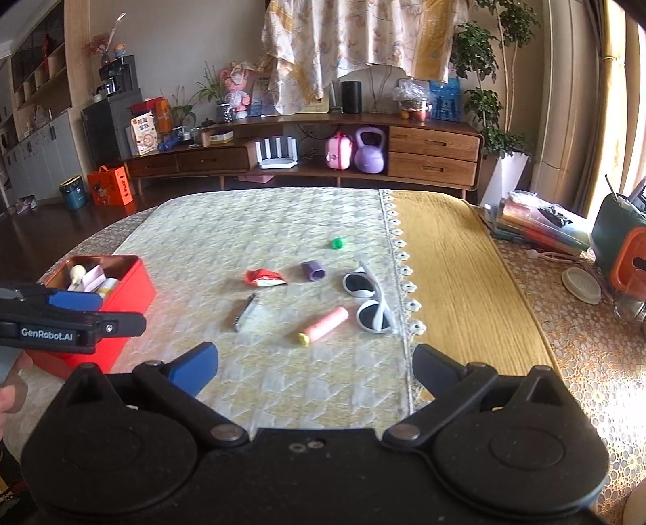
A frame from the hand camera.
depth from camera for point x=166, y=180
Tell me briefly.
From where the picture was taken, point x=166, y=180 is about 2.23 m away.
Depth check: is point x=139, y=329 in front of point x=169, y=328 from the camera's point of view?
yep
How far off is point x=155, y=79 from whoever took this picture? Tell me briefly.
The range from the camera to point x=155, y=79 is 1.79 m.
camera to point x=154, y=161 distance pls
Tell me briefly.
The range from the camera to point x=154, y=161 is 1.88 m.
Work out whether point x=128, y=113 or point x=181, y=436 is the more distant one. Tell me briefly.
For point x=128, y=113 versus point x=181, y=436, the deeper object is point x=128, y=113.
